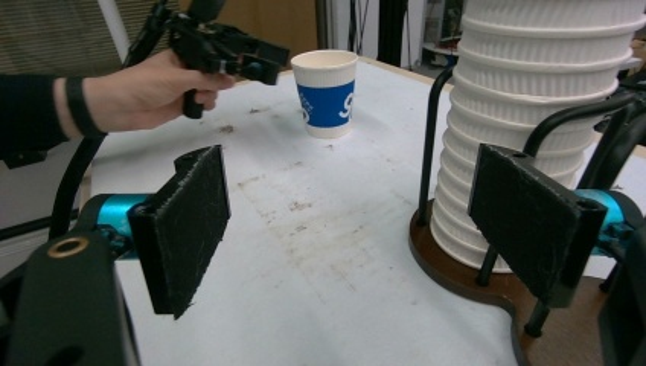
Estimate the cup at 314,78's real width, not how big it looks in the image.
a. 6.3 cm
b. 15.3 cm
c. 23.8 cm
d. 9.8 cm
a. 6.3 cm
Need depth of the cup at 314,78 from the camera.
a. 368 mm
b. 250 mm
a. 368 mm
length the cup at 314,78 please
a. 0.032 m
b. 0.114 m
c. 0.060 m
b. 0.114 m
